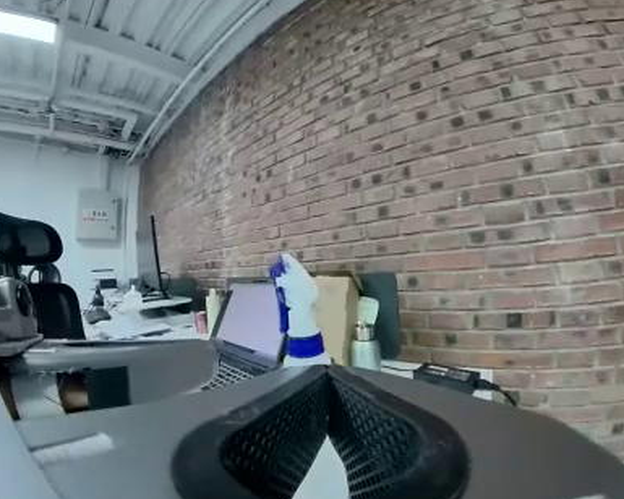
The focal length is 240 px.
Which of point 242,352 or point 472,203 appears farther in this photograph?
point 242,352

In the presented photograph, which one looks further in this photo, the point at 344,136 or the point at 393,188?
the point at 344,136

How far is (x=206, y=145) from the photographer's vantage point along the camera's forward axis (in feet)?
4.877

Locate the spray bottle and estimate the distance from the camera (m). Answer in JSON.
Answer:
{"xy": [295, 307], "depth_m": 0.203}

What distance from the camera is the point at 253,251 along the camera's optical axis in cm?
115.7

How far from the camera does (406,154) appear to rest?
0.697 m

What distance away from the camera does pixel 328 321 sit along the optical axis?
607 millimetres

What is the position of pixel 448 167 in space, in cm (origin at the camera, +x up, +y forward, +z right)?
(23.4, 61.8, 38.9)

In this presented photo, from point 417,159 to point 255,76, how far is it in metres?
1.083

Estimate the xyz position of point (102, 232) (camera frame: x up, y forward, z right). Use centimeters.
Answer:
(16.3, 230.7, -234.1)

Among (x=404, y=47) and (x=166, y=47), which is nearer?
(x=404, y=47)

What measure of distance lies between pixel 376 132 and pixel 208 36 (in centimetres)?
171.1

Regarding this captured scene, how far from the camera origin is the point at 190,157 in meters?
1.644

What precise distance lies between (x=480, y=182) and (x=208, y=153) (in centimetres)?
152.0

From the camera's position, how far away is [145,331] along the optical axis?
3.273ft

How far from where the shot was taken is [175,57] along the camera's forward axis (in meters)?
1.548

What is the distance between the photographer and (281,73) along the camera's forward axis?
3.467 ft

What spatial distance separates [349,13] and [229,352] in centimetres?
139.9
